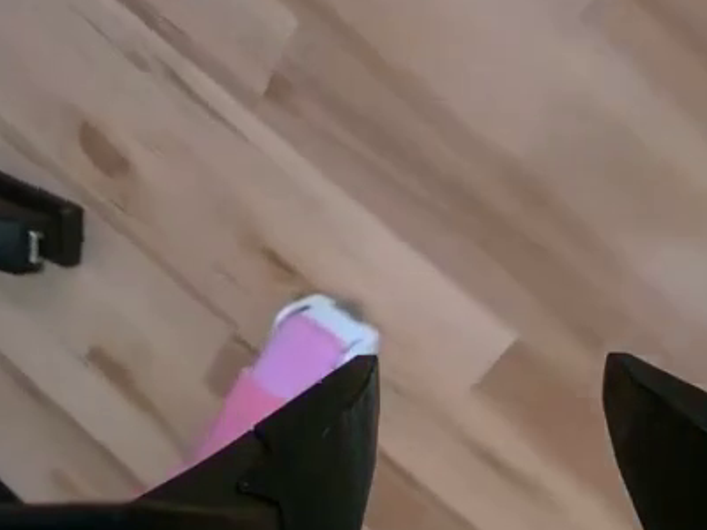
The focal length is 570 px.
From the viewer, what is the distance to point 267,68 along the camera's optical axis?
251 millimetres

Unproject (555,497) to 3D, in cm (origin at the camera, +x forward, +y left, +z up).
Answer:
(24.7, -9.2, -10.6)

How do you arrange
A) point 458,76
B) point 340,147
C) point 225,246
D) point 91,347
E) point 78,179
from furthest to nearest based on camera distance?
point 91,347, point 78,179, point 225,246, point 340,147, point 458,76

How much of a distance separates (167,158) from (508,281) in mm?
170

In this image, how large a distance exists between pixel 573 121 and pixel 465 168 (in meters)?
0.045

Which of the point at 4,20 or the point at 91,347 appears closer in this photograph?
the point at 4,20

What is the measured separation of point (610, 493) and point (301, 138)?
0.206 m

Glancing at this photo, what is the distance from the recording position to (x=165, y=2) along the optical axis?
0.264 meters

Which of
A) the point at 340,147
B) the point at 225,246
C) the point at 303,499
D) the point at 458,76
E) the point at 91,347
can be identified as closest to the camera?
the point at 303,499

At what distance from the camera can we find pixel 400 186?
0.785ft

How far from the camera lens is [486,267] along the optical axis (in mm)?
232

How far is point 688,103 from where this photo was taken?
0.184 m

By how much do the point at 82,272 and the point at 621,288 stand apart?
0.275 metres

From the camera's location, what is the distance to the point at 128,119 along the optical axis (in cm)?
29.0

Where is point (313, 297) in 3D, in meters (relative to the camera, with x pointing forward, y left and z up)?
(0.267, 0.017, -0.015)

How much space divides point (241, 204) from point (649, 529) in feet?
0.745

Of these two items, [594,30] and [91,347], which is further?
[91,347]

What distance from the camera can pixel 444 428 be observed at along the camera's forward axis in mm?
262

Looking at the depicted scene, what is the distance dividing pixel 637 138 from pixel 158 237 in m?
0.227

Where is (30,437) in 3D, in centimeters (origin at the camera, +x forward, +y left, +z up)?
(39.2, 20.1, -10.9)

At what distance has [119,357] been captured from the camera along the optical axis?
338mm

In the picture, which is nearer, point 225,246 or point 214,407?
point 225,246

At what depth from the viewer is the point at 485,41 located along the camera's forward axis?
8.23 inches
